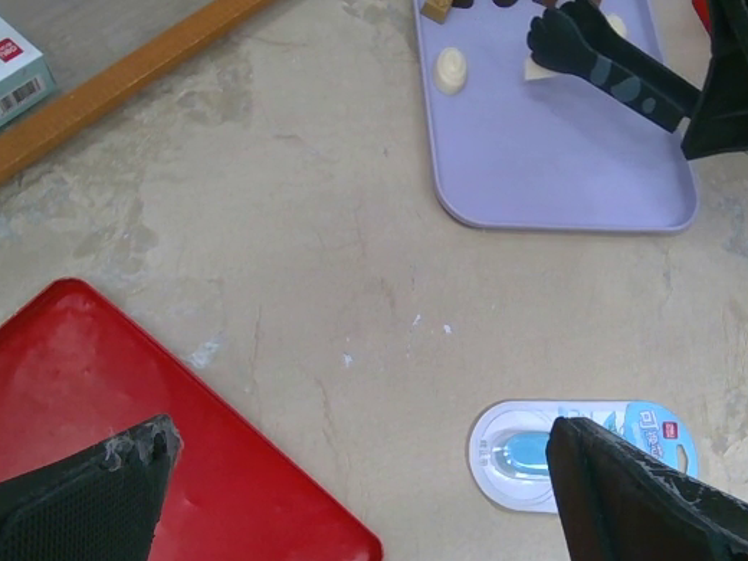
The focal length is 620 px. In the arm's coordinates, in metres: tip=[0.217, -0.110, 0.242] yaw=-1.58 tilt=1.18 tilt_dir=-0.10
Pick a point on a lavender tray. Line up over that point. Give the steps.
Lavender tray: pixel (553, 161)
Going straight down, the gripper lands at: (301, 497)
Offset right in the picture ≈ 0.176 m
Offset up in the picture ≈ 0.254 m
Picture right, in the arm's axes = (cos(yaw), sin(yaw)) = (cos(-1.58), sin(-1.58)) = (-0.009, -1.000)
Picture up, in the arm's axes = (-sin(yaw), cos(yaw)) = (1.000, -0.009)
Move = offset right × picture right + offset up × picture up = 0.176 × (-0.009, -1.000) + 0.254 × (1.000, -0.009) = (0.252, -0.178) m
New position = tip + move = (0.217, -0.110) + (0.252, -0.178) = (0.469, -0.288) m
Length of the move = √(0.252² + (-0.178)²) = 0.309 m
Lined up to begin with (within 0.02 m)? 0.309 ≥ 0.02, so no
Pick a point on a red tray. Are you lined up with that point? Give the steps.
Red tray: pixel (265, 560)
Going straight down, the gripper lands at: (301, 497)
Offset right in the picture ≈ -0.018 m
Offset up in the picture ≈ -0.034 m
Picture right, in the arm's axes = (cos(yaw), sin(yaw)) = (cos(-1.58), sin(-1.58)) = (-0.009, -1.000)
Picture up, in the arm's axes = (-sin(yaw), cos(yaw)) = (1.000, -0.009)
Move = offset right × picture right + offset up × picture up = -0.018 × (-0.009, -1.000) + (-0.034) × (1.000, -0.009) = (-0.034, 0.018) m
New position = tip + move = (0.217, -0.110) + (-0.034, 0.018) = (0.183, -0.092) m
Length of the move = √((-0.034)² + 0.018²) = 0.038 m
Lined up (within 0.02 m)? 0.038 ≥ 0.02, so no
